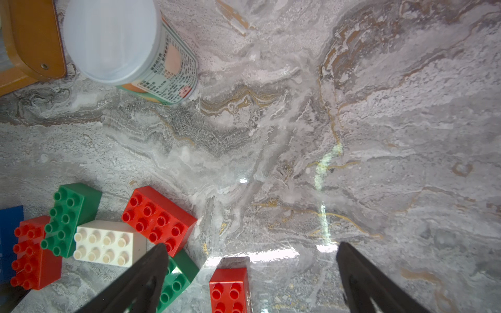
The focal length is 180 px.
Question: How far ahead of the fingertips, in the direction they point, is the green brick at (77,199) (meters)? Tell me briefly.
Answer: 0.074 meters forward.

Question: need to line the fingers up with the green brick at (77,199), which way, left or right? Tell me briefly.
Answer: Going by the photo, left.

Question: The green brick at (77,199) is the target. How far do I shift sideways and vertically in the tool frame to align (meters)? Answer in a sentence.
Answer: Move the gripper 0.175 meters left and 0.029 meters down.

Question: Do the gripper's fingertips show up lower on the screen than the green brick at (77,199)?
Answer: Yes.

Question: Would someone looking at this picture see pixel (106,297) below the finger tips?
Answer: Yes.

